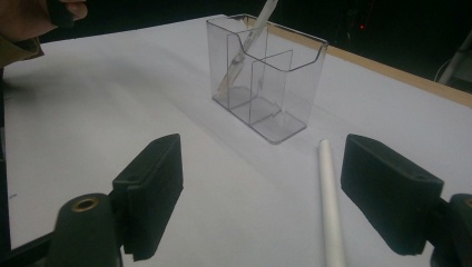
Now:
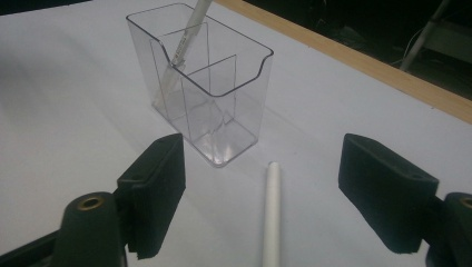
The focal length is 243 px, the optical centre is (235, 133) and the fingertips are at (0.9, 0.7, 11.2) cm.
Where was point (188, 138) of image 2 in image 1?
[247, 122]
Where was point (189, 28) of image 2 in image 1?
[254, 29]
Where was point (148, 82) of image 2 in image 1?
[214, 77]
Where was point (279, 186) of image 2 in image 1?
[331, 157]
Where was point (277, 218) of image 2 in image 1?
[333, 183]
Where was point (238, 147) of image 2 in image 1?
[291, 130]
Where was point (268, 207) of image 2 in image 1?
[323, 173]
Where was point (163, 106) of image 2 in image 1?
[224, 96]
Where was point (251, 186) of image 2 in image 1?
[304, 159]
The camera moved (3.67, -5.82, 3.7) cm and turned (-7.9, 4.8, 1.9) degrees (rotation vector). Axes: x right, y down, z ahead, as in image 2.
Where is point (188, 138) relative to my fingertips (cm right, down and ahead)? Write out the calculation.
Match in image 1: (247, 122)
Lens distortion: small
Corrected for the turn = (247, 122) rotated by (7.9, -4.8, -1.9) degrees = (226, 88)
Parallax in y = 88 - 138 = -50 px
Pixels from centre = 88 - 133 = -45 px
Depth = (focal length * move down - pixels from centre * move ahead) / parallax = (243 * (-5.82) - (-45) * 3.7) / (-50) = (-1414.26 - (-166.5)) / (-50) = -1247.76 / (-50) = 25.0 cm
Right of the camera = (x - centre x) * depth / focal length = (188 - 235) * 25.0 / 243 = -4.8 cm
Down from the camera = (y - centre y) * depth / focal length = (138 - 133) * 25.0 / 243 = 0.5 cm
From the fingertips = (right, down, depth) - fingertips = (-4.8, 0.5, 25.0) - (0.9, 0.7, 11.2) = (-5.7, -0.2, 13.8) cm
Would the fingertips close on that exact spot? no
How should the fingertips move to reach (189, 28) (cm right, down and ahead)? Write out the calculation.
Match in image 1: (254, 29)
Lens distortion: small
Corrected for the turn = (254, 29) rotated by (7.9, -4.8, -1.9) degrees = (230, -13)
Parallax in x = 230 - 189 = 41 px
Pixels from centre = 230 - 235 = -5 px
Depth = (focal length * move right - pixels from centre * move ahead) / parallax = (243 * 3.67 - (-5) * 3.7) / 41 = (891.81 - (-18.5)) / 41 = 910.31 / 41 = 22.2 cm
Right of the camera = (x - centre x) * depth / focal length = (189 - 235) * 22.2 / 243 = -4.2 cm
Down from the camera = (y - centre y) * depth / focal length = (28 - 133) * 22.2 / 243 = -9.6 cm
From the fingertips = (right, down, depth) - fingertips = (-4.2, -9.6, 22.2) - (0.9, 0.7, 11.2) = (-5.1, -10.3, 11.0) cm
Would the fingertips close on that exact spot? no
